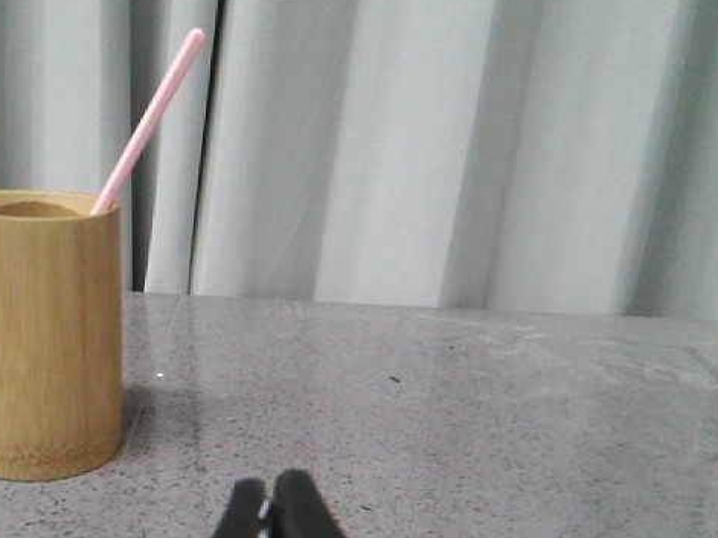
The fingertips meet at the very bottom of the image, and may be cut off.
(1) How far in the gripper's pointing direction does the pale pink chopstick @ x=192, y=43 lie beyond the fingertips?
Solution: 28.3 centimetres.
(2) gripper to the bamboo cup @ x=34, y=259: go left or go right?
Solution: Left.
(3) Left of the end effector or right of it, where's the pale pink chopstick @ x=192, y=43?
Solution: Left.
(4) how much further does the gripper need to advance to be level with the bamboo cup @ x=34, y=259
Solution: 21.4 centimetres.
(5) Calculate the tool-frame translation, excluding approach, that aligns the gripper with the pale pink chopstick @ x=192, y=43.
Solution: Left 4.1 centimetres, up 7.1 centimetres.
